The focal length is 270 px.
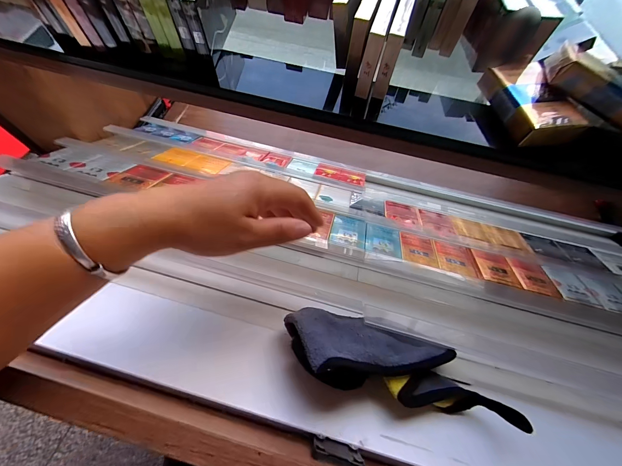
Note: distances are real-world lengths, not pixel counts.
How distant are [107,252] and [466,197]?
706 mm

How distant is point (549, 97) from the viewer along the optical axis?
0.770ft

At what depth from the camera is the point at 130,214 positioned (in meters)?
0.159

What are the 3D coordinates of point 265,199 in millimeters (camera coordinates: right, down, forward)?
(-33, -24, 192)

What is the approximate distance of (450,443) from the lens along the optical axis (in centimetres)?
21.7

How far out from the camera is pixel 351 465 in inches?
6.82

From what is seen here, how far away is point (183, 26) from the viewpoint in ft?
0.779

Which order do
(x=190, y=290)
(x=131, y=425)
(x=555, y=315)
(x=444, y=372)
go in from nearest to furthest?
(x=131, y=425), (x=444, y=372), (x=190, y=290), (x=555, y=315)

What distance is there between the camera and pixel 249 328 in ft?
0.903

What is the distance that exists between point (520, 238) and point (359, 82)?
0.473 metres

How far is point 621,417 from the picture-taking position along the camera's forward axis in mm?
259

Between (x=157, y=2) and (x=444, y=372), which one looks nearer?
(x=157, y=2)

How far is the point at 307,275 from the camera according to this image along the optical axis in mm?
357

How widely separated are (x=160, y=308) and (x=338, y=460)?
0.209 metres

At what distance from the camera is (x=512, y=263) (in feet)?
1.355

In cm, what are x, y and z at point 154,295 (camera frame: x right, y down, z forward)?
(-16.6, 6.6, 28.0)

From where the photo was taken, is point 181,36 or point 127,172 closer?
point 181,36

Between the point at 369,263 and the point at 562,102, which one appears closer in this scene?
the point at 562,102

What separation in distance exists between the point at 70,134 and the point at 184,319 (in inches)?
19.93

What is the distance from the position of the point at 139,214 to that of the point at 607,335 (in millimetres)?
554

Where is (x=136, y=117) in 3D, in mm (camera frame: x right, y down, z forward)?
(-441, -292, 669)

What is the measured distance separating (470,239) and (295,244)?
31.2 cm

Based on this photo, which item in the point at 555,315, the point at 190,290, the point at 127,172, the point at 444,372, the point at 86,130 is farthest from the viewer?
the point at 86,130
